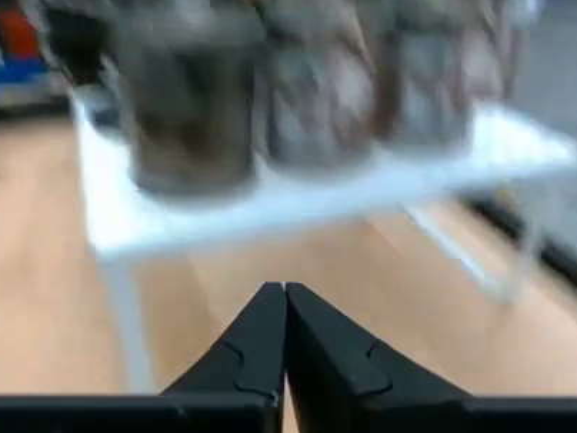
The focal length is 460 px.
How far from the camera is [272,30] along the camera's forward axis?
0.858ft

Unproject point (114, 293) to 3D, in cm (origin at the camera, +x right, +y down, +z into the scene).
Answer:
(-10.0, 4.5, 25.6)

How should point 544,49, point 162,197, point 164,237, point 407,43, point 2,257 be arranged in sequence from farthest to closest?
point 544,49 > point 2,257 > point 407,43 > point 162,197 > point 164,237

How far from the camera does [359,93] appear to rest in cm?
26.3

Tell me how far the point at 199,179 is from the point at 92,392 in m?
0.172

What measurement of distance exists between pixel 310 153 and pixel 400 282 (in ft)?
0.646

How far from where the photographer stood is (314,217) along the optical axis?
0.265 metres

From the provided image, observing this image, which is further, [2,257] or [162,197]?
[2,257]

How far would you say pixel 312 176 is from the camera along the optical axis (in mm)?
297

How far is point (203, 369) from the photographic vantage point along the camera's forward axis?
6.4cm

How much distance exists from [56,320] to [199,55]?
0.831ft

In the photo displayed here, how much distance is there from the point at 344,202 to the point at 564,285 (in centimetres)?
28.0

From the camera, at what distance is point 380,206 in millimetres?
283

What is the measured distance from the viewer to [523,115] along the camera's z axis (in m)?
3.122

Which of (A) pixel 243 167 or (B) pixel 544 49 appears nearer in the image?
(A) pixel 243 167

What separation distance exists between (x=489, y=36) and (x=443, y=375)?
23.1 cm

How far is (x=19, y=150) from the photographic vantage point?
593 mm

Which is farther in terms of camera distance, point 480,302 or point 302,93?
point 480,302

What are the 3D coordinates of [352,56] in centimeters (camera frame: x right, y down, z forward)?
(3.3, -8.6, 25.5)

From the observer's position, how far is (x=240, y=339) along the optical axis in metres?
0.074

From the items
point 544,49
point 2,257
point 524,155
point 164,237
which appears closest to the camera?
point 164,237

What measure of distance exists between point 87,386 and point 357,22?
0.978 feet

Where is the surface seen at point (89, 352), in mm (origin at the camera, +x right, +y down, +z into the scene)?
(-151, 103, 334)
